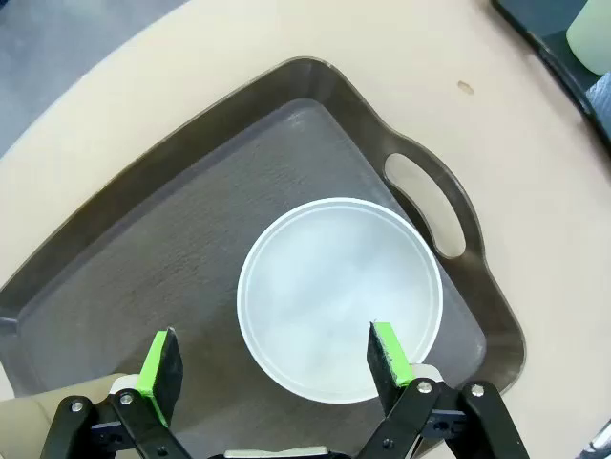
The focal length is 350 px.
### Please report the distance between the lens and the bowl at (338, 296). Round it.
The camera sees the bowl at (338, 296) at a depth of 22 cm.

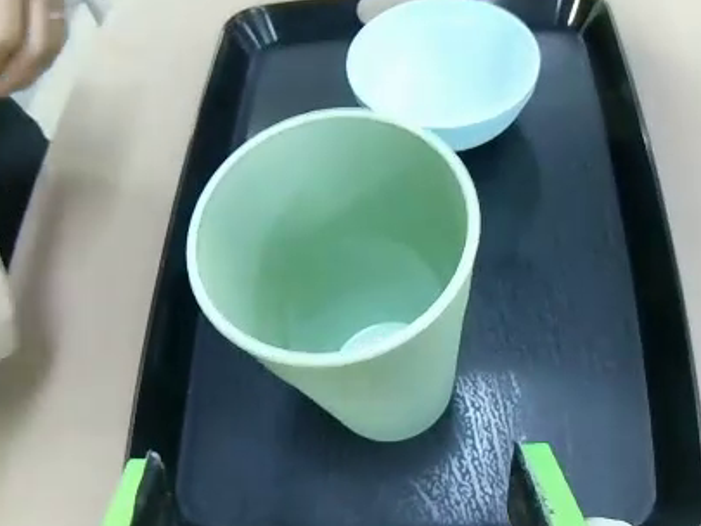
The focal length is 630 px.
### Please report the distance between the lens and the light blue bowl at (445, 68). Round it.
The camera sees the light blue bowl at (445, 68) at a depth of 38 cm.

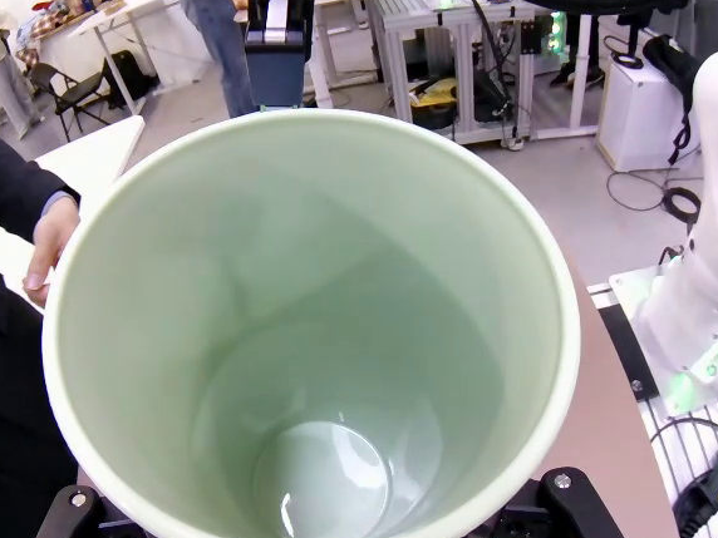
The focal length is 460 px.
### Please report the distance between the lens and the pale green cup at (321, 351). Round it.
The camera sees the pale green cup at (321, 351) at a depth of 16 cm.

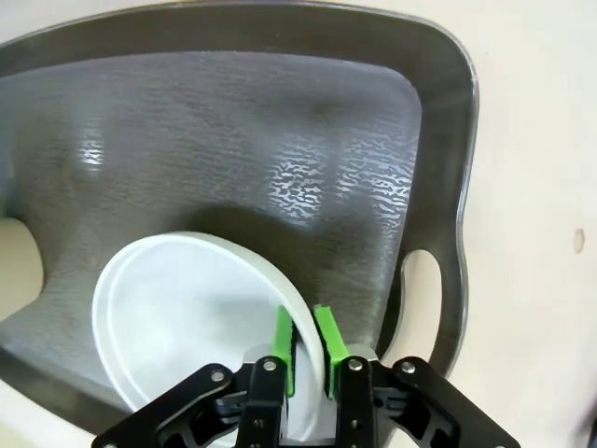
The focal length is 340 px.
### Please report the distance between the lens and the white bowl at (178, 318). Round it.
The camera sees the white bowl at (178, 318) at a depth of 16 cm.

